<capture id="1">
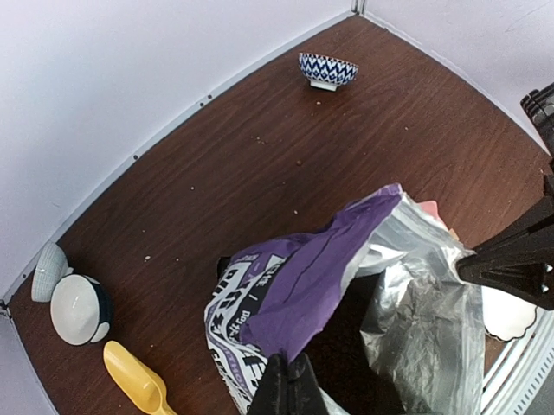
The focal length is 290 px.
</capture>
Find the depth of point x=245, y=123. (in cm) Around 51.7 centimetres.
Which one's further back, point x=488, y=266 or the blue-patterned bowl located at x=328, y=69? The blue-patterned bowl located at x=328, y=69.
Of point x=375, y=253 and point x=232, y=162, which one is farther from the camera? Point x=232, y=162.
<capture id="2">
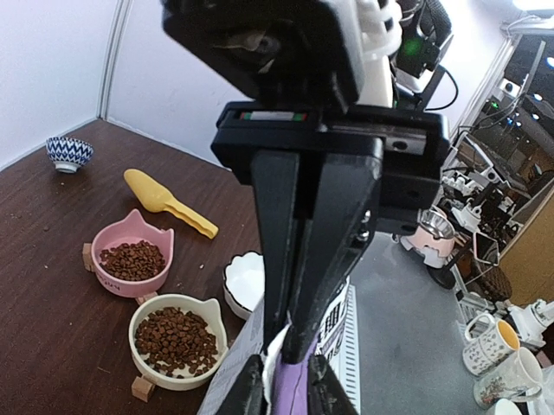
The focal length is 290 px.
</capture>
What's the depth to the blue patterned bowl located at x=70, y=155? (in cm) Around 47.3 centimetres.
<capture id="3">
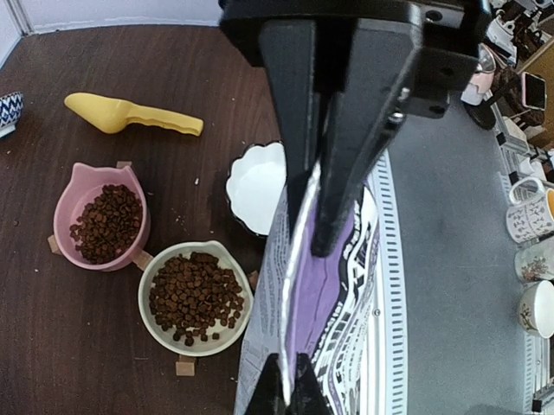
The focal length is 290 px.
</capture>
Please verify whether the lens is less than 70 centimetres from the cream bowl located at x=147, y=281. Yes.
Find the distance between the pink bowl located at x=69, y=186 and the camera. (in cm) Around 29.9 centimetres.
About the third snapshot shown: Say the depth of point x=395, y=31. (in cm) Around 6.9 centimetres.
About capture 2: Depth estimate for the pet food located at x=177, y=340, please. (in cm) Around 33.1 centimetres.
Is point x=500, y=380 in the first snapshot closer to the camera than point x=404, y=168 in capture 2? No.
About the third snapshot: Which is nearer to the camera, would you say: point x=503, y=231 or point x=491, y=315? Point x=491, y=315.
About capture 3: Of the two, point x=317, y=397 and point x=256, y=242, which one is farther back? Point x=256, y=242.
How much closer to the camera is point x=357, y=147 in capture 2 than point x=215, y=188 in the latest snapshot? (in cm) 29.5 centimetres.
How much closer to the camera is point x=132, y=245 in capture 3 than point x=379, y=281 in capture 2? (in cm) 36.1 centimetres.
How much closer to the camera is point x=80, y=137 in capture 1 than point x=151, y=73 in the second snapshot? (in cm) 31.8 centimetres.
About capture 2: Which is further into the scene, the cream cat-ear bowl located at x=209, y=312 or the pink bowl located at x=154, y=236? The pink bowl.
